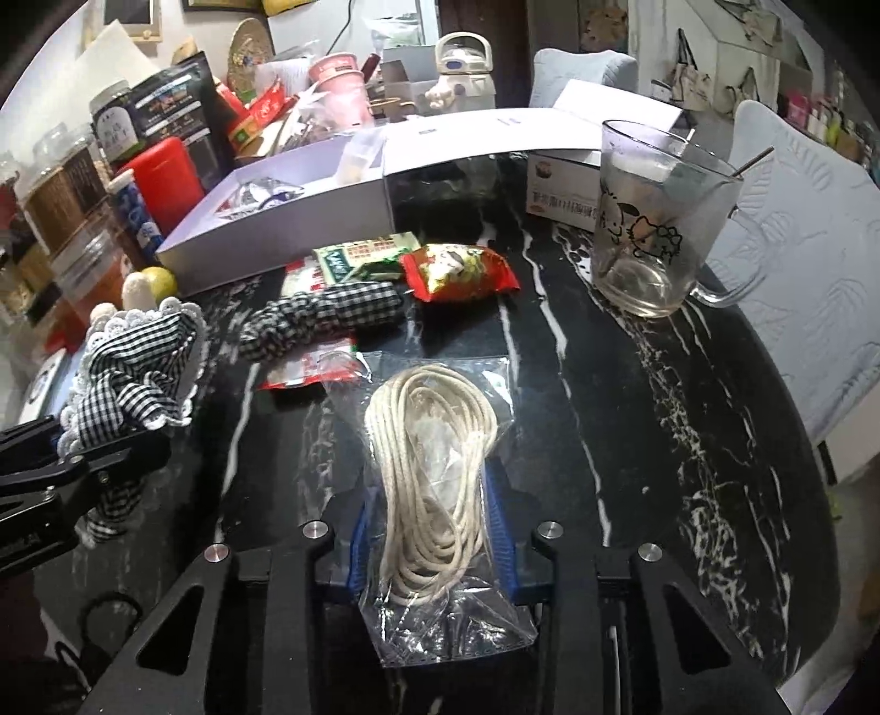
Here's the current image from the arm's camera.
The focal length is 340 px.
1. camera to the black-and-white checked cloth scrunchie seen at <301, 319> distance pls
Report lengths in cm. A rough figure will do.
That's 17 cm.
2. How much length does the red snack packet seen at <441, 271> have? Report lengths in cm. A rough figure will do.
That's around 6 cm.
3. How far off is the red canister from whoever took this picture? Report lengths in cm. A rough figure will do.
It's about 26 cm away.
